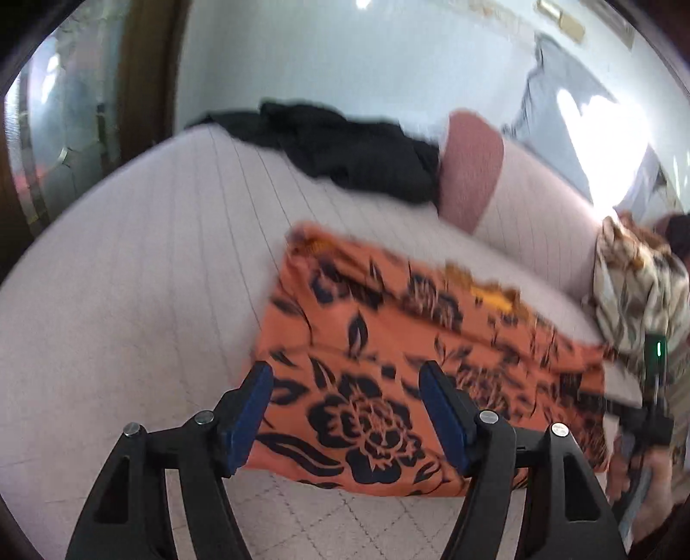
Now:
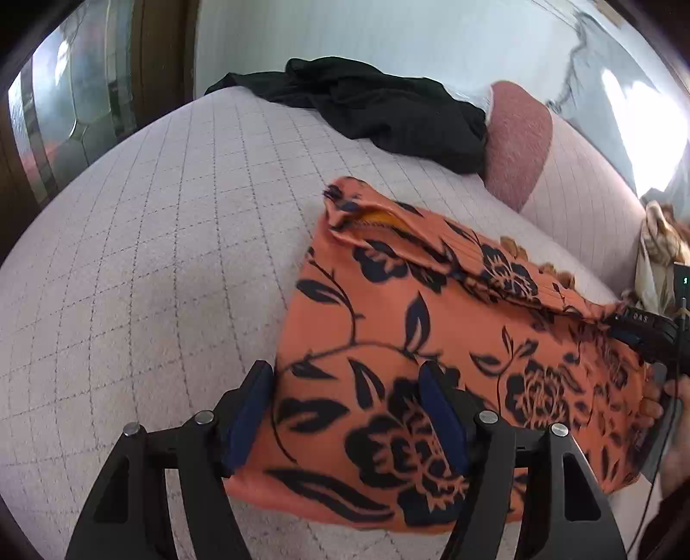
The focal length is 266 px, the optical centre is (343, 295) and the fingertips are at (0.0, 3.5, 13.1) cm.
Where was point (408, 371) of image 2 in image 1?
[352, 367]
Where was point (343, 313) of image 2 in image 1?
[303, 324]
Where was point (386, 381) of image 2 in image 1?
[336, 372]
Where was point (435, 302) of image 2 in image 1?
[372, 318]
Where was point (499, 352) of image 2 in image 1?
[431, 355]
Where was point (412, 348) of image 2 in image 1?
[354, 350]
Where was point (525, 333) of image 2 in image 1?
[457, 341]
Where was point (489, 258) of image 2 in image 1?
[415, 285]
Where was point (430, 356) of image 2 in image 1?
[369, 356]
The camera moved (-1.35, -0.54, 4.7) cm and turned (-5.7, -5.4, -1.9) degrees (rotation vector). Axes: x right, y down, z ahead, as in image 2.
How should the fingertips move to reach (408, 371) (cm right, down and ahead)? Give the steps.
Same point in image 1: (352, 367)
Lens distortion: too large to triangulate
Depth by eye ~ 12.0 cm
Right of the camera ~ 3.1 cm
Down from the camera ~ 3.6 cm
Offset = (right, down, depth) - fingertips = (3.1, 3.6, 12.0) - (0.0, 3.5, 13.1) = (3.1, 0.1, -1.1) cm
Between the fingers? maybe
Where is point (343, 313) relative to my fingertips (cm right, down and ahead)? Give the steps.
Same point in image 1: (303, 324)
Lens distortion: too large to triangulate
Depth by eye ~ 12.8 cm
Right of the camera = (x - centre x) * depth / focal length = (343 - 343) * 12.8 / 266 = 0.0 cm
Down from the camera = (y - centre y) * depth / focal length = (313 - 295) * 12.8 / 266 = 0.9 cm
Offset = (right, down, depth) - fingertips = (0.0, 0.9, 12.8) - (0.0, 3.5, 13.1) = (0.0, -2.6, -0.3) cm
Between the fingers? no
